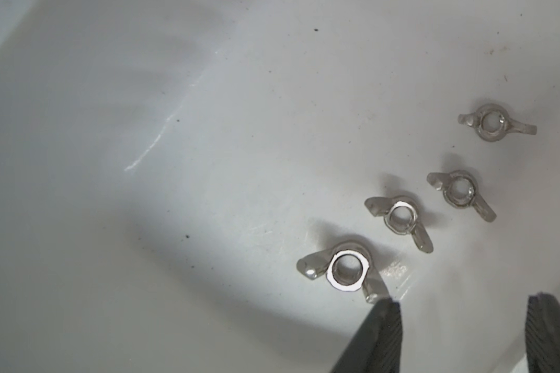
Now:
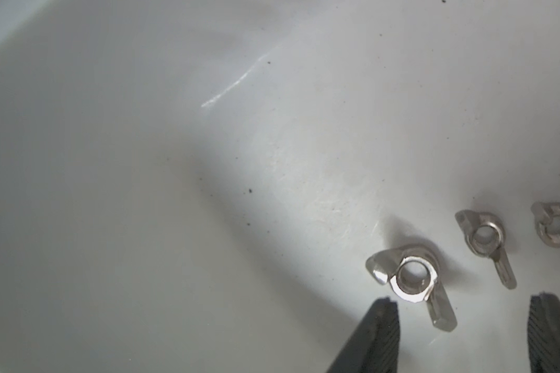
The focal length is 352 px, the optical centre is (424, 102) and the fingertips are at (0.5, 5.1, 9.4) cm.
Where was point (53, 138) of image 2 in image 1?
out of view
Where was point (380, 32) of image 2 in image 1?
[268, 68]
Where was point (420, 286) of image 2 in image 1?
[355, 275]
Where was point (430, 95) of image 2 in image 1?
[325, 108]
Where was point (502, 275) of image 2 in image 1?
[419, 243]
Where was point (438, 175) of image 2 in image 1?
[349, 176]
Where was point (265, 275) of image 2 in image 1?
[216, 300]
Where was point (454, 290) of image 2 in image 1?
[385, 270]
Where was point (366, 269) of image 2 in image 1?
[301, 273]
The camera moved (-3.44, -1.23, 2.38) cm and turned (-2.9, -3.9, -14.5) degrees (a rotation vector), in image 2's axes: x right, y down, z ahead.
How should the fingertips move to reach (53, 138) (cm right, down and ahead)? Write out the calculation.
Match in image 1: out of view, so can't triangulate
Estimated depth ~ 12.6 cm
Right of the camera = (x - centre x) * depth / focal length = (53 - 424) * 12.6 / 352 = -13.3 cm
Down from the camera = (y - centre y) * depth / focal length = (138 - 102) * 12.6 / 352 = 1.3 cm
Offset = (right, down, depth) - fingertips = (-13.3, 1.3, 12.6) - (0.5, 5.1, 9.4) = (-13.8, -3.8, 3.2) cm
If I closed now, would that point be between the fingertips? no
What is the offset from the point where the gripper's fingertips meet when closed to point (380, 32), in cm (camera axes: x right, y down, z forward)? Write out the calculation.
Match in image 1: (268, 68)
Lens distortion: small
With the camera's turn undone = (268, 68) rotated by (2.9, 3.9, 14.5) degrees = (310, 17)
Disparity in x = 310 - 380 = -70 px
Pixels from centre = 310 - 424 = -114 px
Depth = (focal length * move right - pixels from centre * move ahead) / disparity = (352 * (-3.44) - (-114) * 2.38) / (-70) = (-1210.88 - (-271.32)) / (-70) = -939.56 / (-70) = 13.4 cm
Right of the camera ~ -1.7 cm
Down from the camera ~ -2.5 cm
Offset = (right, down, depth) - fingertips = (-1.7, -2.5, 13.4) - (0.5, 5.1, 9.4) = (-2.2, -7.6, 4.0) cm
If I closed now, would that point be between the fingertips? no
